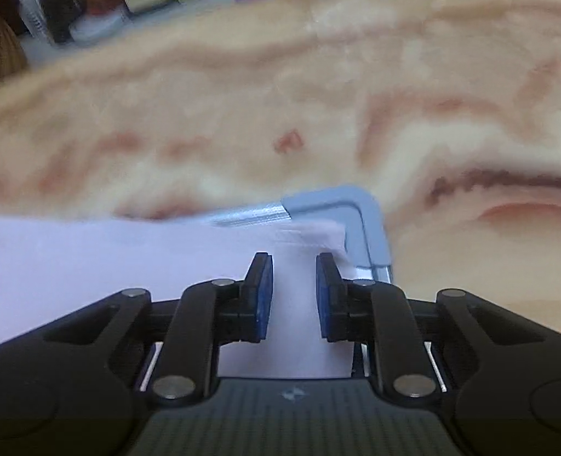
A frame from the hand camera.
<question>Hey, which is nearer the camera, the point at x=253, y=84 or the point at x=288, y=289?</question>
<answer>It looks like the point at x=288, y=289 is nearer.</answer>
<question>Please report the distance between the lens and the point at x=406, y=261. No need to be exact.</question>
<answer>Looks like 0.16 m.</answer>
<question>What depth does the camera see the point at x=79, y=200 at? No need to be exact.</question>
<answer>The point at x=79, y=200 sits about 0.23 m away.</answer>
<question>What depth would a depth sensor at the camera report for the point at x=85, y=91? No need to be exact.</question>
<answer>0.31 m, roughly.</answer>
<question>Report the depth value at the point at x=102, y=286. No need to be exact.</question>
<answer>Roughly 0.17 m from the viewpoint.</answer>
